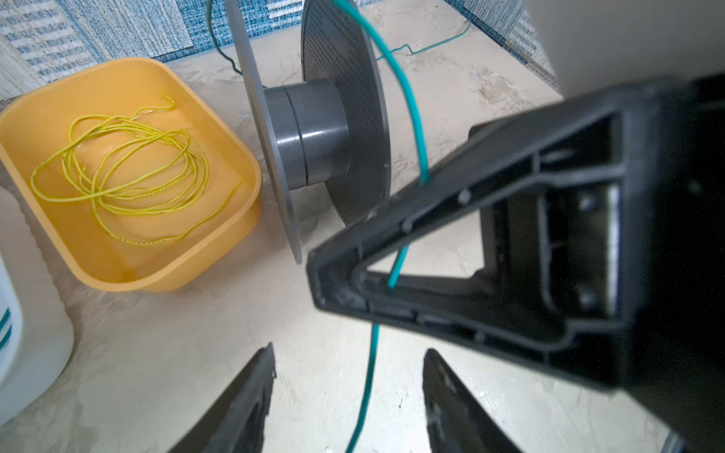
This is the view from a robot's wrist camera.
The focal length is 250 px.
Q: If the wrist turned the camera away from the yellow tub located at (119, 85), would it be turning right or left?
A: right
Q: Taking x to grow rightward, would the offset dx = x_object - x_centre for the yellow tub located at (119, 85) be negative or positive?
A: negative
